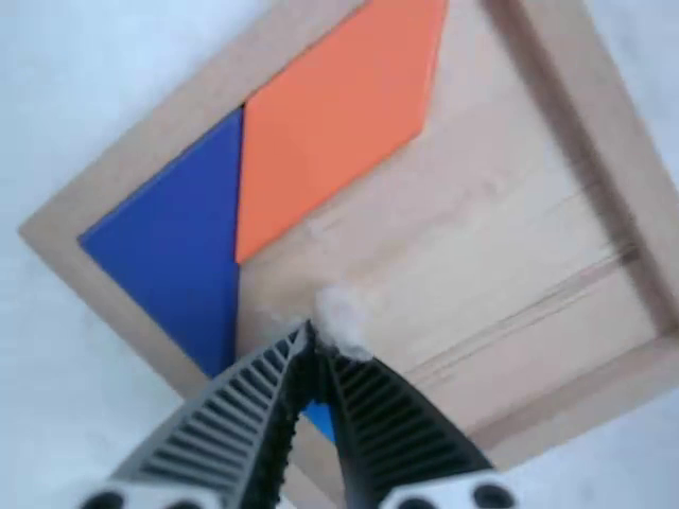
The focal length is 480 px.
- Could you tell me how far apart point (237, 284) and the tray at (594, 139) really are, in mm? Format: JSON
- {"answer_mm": 78}
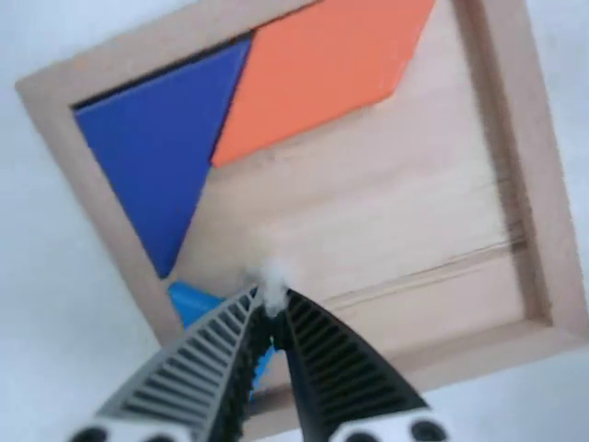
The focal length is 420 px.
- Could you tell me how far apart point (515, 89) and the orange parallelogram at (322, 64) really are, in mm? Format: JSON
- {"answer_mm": 48}
